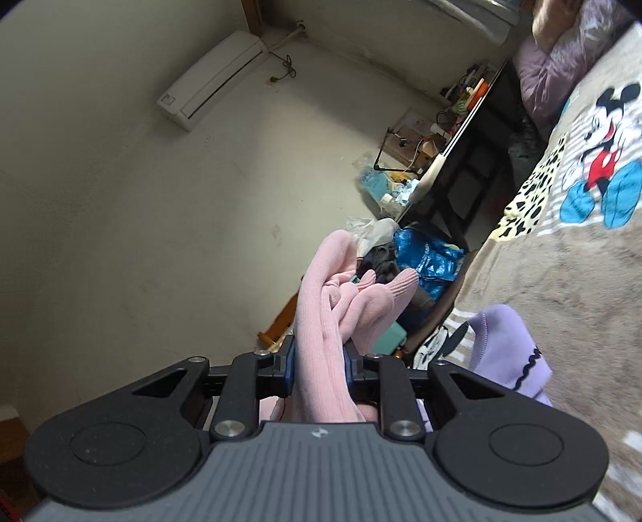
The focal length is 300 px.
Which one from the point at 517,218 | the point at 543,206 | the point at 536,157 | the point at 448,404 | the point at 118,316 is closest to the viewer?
the point at 448,404

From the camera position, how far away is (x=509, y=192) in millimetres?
1475

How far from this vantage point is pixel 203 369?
81mm

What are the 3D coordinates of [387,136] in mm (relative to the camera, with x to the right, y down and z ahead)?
(365, -714, 1444)

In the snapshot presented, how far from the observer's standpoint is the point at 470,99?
99.7 centimetres

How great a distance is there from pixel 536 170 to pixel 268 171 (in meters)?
1.376

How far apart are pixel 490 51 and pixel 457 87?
0.394 metres

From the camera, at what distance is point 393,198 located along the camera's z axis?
132.5cm

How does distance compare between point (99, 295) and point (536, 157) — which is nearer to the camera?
point (536, 157)

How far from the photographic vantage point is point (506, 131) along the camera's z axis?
132.6cm

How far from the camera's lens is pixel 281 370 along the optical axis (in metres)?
0.093

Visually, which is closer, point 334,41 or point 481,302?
point 481,302

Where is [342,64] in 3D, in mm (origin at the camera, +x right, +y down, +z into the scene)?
(165, -1401, 1673)

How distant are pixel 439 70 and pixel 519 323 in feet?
5.572

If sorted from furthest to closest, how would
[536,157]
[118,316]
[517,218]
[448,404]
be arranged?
[118,316]
[536,157]
[517,218]
[448,404]

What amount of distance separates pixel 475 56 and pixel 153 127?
2052 millimetres

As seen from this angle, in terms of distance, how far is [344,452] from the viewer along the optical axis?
0.168 ft

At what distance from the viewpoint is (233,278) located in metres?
1.566

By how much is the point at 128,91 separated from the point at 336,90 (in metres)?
1.329

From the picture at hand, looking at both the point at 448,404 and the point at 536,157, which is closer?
the point at 448,404

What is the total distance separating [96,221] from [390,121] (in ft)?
6.717

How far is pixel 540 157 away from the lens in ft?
2.943

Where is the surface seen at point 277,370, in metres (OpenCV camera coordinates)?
(-0.013, 0.032, 0.093)
